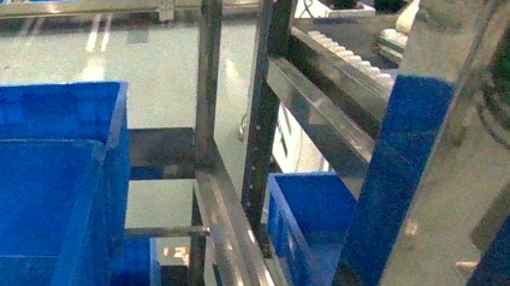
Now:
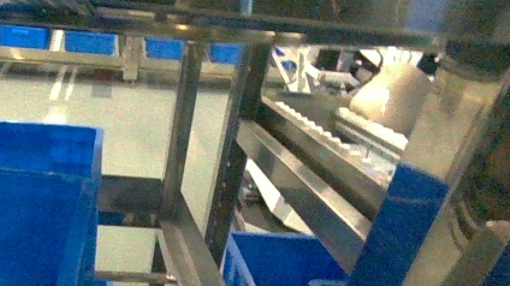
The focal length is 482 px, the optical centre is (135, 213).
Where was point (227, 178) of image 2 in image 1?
[261, 120]
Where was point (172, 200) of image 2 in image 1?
[206, 147]
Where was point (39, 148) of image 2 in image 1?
[65, 109]
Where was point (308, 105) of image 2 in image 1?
[347, 30]
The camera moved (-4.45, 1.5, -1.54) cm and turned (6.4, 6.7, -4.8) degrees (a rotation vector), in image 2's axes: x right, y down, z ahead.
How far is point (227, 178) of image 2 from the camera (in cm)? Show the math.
Same point in image 1: (261, 120)
Lens distortion: small
With the camera's turn undone = (261, 120) rotated by (-6.4, -6.7, 4.8) degrees = (206, 185)
Shift in x = 206 - 227 = -21 px
Pixels from centre = 206 - 135 = 71 px
Depth = (focal length * move right - pixels from centre * move ahead) / shift = (482 * (-4.45) - 71 * (-1.54)) / (-21) = (-2144.9 - (-109.34)) / (-21) = -2035.56 / (-21) = 96.9 cm
